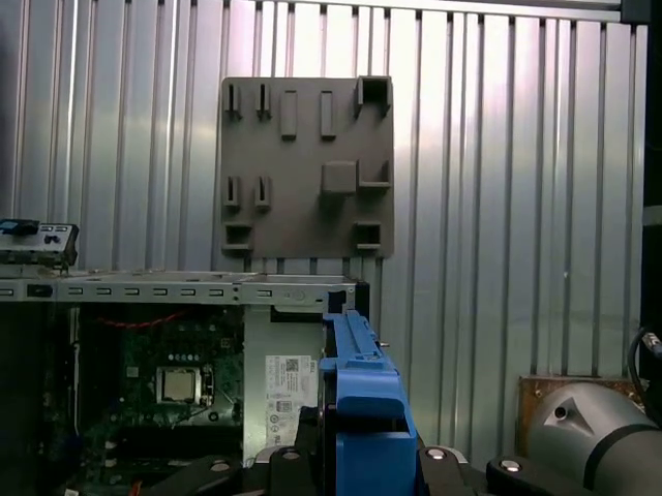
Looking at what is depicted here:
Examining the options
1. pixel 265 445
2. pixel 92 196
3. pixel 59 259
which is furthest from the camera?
pixel 92 196

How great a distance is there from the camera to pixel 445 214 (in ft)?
1.66

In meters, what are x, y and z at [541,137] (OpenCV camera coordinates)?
(0.264, -0.145, 0.509)

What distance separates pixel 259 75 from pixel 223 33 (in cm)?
6.8

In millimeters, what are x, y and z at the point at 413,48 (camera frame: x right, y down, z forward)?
(101, -255, 504)

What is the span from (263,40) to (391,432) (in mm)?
504

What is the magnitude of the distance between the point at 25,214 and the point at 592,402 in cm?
69.5

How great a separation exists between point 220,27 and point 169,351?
1.291ft

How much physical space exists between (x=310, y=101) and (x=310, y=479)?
45.7cm

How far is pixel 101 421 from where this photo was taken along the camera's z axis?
1.530 feet

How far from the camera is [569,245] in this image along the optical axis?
51.0cm

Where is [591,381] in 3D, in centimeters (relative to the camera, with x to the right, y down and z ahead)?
(32.1, 15.9, 49.9)

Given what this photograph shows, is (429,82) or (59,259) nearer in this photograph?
(59,259)

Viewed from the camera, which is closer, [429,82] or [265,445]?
[265,445]

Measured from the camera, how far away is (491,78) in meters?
0.51

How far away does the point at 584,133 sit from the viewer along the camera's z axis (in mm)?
512

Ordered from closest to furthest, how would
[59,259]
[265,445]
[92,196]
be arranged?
[265,445] → [59,259] → [92,196]

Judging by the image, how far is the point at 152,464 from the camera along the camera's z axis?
44.8cm

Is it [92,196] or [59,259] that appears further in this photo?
[92,196]

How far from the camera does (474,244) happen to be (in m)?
0.51

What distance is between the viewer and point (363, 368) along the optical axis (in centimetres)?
12.5

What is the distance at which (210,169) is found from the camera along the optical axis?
491mm

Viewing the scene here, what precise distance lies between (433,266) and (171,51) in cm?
41.3
